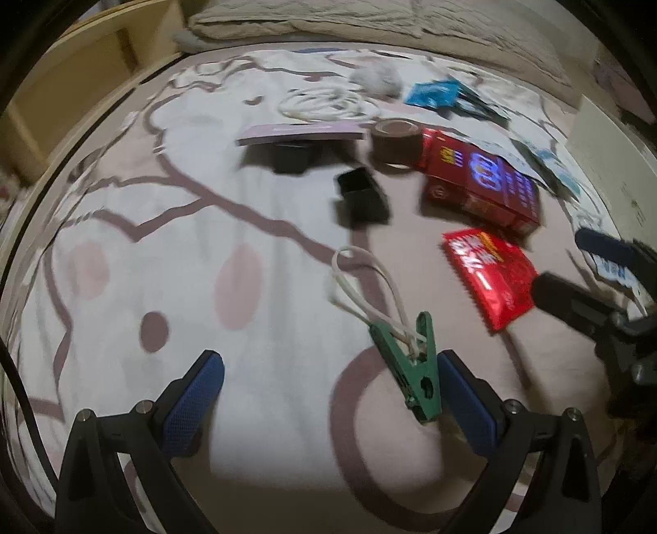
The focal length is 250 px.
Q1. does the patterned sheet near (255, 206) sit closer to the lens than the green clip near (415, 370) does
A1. No.

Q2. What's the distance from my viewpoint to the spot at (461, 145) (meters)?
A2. 0.143 m.

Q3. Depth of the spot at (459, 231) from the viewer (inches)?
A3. 5.5 in.

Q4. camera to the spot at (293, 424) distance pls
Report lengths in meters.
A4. 0.094 m.

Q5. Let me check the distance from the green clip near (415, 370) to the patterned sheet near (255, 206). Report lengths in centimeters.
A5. 13.3 cm.

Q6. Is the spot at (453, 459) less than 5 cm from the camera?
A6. No.

